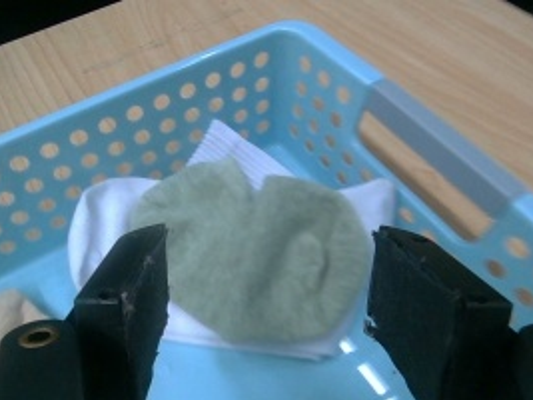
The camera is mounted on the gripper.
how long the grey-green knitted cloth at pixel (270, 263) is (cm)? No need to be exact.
12 cm
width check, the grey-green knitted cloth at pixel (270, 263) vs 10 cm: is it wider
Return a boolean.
False
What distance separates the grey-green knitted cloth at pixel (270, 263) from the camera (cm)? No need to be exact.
21 cm
